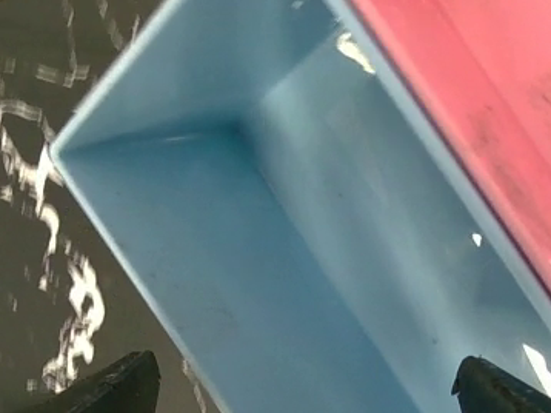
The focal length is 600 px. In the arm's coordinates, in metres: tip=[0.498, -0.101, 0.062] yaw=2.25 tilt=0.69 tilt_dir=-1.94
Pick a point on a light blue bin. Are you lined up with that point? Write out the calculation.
Light blue bin: at (260, 171)
Going straight down, the gripper lands at: (366, 309)
Gap right in the picture: about -0.037 m
Gap up in the picture: about 0.042 m
Picture right, in the arm's axes = (cos(yaw), sin(yaw)) = (cos(2.25), sin(2.25)) = (-0.628, 0.778)
Picture up, in the arm's axes = (-sin(yaw), cos(yaw)) = (-0.778, -0.628)
Move = gap right * picture right + gap up * picture up = -0.037 * (-0.628, 0.778) + 0.042 * (-0.778, -0.628) = (-0.009, -0.055) m
New position = tip + move = (0.498, -0.101) + (-0.009, -0.055) = (0.489, -0.156) m
Distance to move = sqrt((-0.009)^2 + (-0.055)^2) = 0.056 m
Lined up (within 0.02 m)? 0.056 >= 0.02, so no
